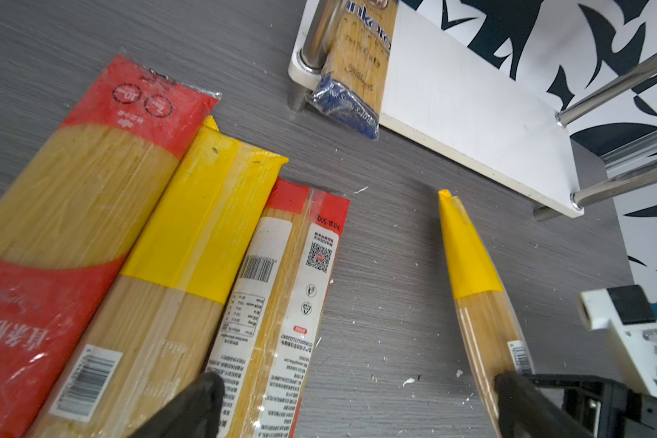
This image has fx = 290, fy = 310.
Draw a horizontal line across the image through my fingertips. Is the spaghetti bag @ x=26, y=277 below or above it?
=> above
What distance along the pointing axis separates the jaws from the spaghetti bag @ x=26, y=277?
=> 8.9 centimetres
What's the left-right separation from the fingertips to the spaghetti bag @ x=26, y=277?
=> 20.5 centimetres to the left
